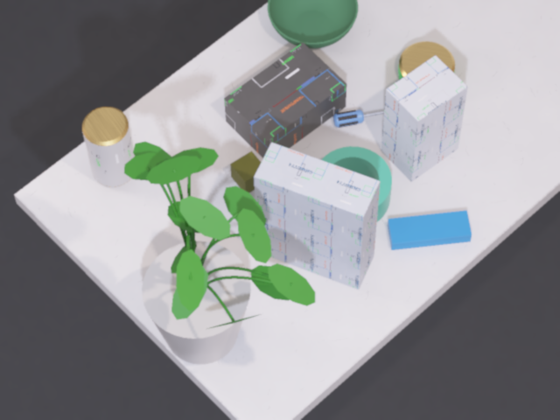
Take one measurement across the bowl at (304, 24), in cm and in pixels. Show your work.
True size ~ 12.4 cm
Edges: (272, 24), (353, 24)
Size in the image = 353 - 272 = 81 px
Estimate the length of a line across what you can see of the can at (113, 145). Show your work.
True size ~ 6.5 cm
Edges: (87, 151), (132, 142)
Size in the image = sqrt((132 - 87)**2 + (151 - 142)**2) = 46 px
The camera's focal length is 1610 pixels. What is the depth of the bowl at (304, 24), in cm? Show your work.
Distance from the camera = focal length * true size / size in the image = 1610 * 12.4 / 81 = 246.5 cm
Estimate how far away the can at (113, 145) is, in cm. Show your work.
Distance from the camera = focal length * true size / size in the image = 1610 * 6.5 / 46 = 227.5 cm
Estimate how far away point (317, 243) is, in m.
2.214
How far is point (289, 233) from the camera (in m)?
2.222
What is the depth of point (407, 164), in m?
2.342
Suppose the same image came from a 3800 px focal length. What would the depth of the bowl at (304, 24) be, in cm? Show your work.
Distance from the camera = focal length * true size / size in the image = 3800 * 12.4 / 81 = 581.7 cm
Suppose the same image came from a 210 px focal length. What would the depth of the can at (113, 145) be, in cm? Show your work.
Distance from the camera = focal length * true size / size in the image = 210 * 6.5 / 46 = 29.7 cm
